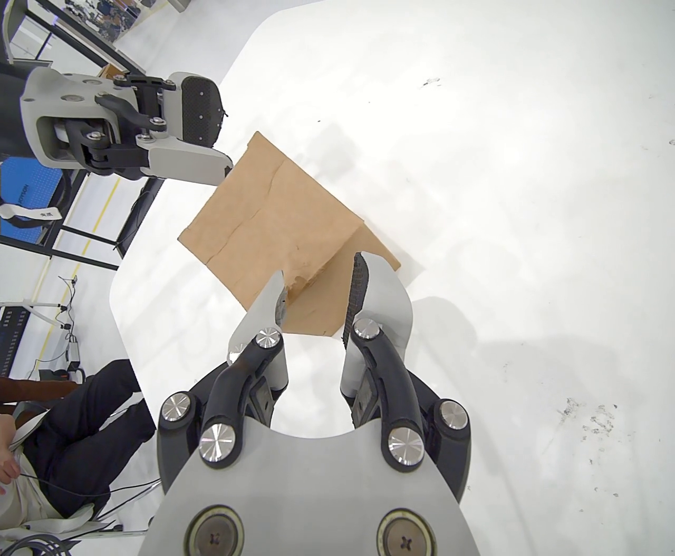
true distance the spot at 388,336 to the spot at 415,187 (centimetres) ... 15.6
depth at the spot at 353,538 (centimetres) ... 4.3
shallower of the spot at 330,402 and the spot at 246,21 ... spot at 330,402
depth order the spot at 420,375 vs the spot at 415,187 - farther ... spot at 415,187
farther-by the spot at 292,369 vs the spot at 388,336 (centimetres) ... 13.2
